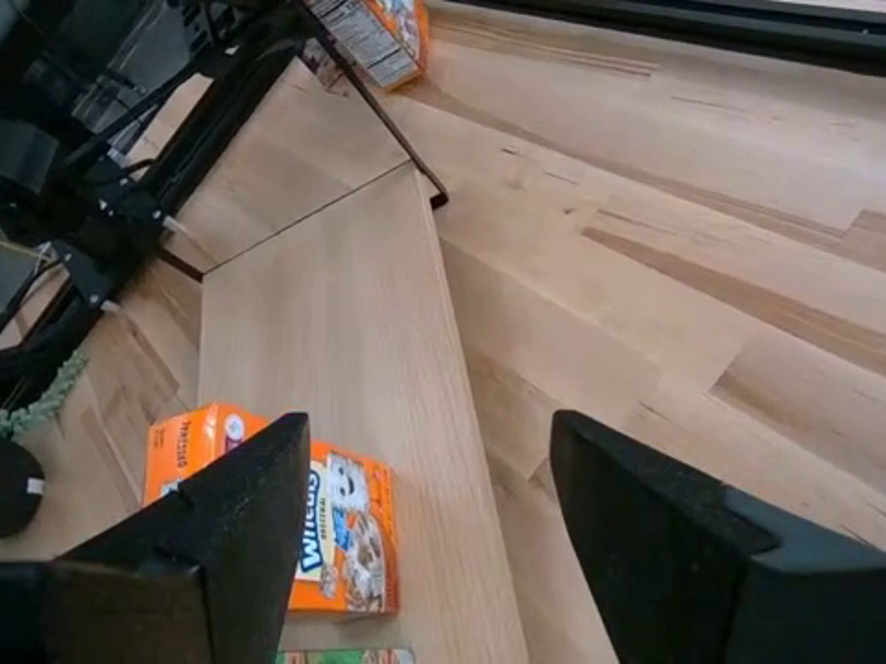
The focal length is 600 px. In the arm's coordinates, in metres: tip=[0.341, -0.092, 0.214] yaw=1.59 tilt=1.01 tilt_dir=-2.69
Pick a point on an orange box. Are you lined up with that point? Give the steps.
Orange box: at (346, 572)
Going straight down, the gripper lands at: (679, 576)
Offset right in the image ≈ -0.117 m
Offset up in the image ≈ 0.000 m
Image right, in the arm's axes = (cos(yaw), sin(yaw)) = (cos(1.59), sin(1.59)) = (-0.019, 1.000)
Image up, in the arm's axes = (-sin(yaw), cos(yaw)) = (-1.000, -0.019)
Move = offset right · image right + offset up · image up = -0.117 · (-0.019, 1.000) + 0.000 · (-1.000, -0.019) = (0.002, -0.117) m
Target = tip + move = (0.341, -0.092) + (0.002, -0.117) = (0.343, -0.209) m
Length of the move = √(0.002² + (-0.117)²) = 0.117 m
Lined up (within 0.02 m)? 0.117 ≥ 0.02, so no
